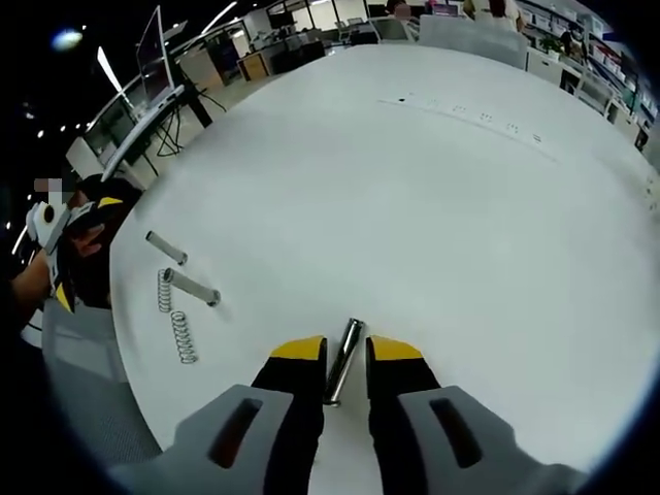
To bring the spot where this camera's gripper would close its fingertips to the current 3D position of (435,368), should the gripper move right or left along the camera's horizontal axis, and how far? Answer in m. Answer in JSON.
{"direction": "right", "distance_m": 0.055}

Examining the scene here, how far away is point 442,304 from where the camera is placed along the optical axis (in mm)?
128

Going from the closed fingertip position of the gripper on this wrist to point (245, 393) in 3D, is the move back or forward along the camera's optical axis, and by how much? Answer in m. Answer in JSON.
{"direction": "back", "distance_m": 0.072}

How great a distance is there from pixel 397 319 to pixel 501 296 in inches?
3.03

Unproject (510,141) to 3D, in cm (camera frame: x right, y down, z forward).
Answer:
(21.5, -12.8, 18.9)

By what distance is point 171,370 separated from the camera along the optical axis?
14.1 centimetres

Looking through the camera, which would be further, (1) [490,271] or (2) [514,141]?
(2) [514,141]

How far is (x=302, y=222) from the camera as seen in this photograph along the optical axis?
192 millimetres

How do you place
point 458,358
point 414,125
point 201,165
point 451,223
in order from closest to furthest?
point 458,358 < point 451,223 < point 414,125 < point 201,165

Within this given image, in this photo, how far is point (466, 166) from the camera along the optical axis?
0.182m

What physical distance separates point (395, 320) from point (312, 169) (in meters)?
0.174

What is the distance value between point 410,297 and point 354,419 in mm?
89

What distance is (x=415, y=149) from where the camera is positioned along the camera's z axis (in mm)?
210

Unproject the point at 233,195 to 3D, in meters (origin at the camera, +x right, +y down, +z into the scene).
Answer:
(-0.130, -0.059, 0.244)

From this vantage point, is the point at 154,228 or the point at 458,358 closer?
the point at 458,358

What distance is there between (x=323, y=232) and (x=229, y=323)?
111 millimetres

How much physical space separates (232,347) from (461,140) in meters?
0.308

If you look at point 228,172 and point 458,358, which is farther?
point 228,172

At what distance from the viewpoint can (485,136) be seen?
20.1 cm

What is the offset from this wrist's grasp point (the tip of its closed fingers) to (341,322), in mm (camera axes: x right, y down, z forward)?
(-2, -9, 14)

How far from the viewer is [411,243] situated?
0.512 ft

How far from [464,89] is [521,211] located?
304 mm

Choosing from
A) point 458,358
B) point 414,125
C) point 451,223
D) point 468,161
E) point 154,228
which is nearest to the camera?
point 458,358

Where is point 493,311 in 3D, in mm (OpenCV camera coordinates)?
(103, 46, 115)

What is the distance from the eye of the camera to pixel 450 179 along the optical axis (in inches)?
7.02

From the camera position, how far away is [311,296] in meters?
0.154

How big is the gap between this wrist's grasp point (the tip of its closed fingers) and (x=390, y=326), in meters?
0.030
